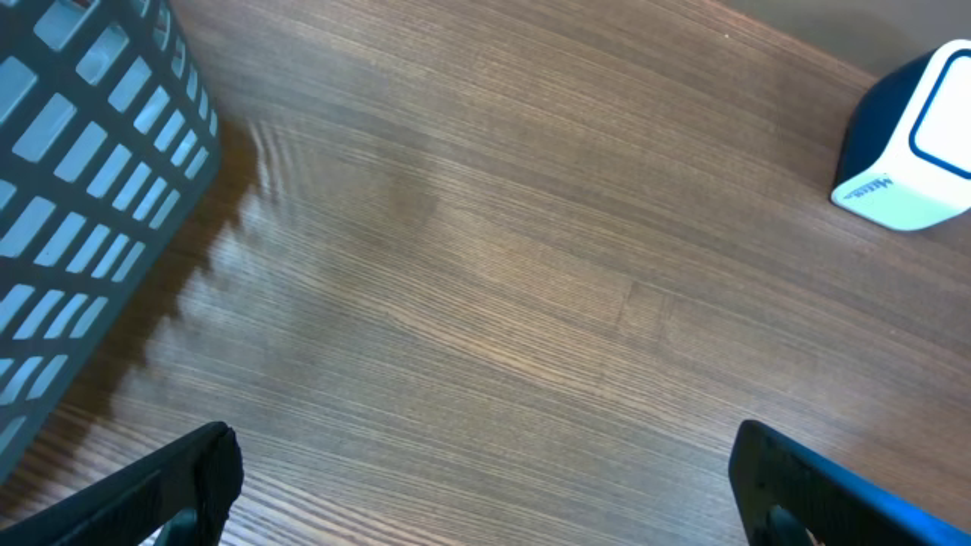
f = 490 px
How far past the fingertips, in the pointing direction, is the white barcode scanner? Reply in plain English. Estimated 0.301 meters.
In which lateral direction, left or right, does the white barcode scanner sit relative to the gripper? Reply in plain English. right
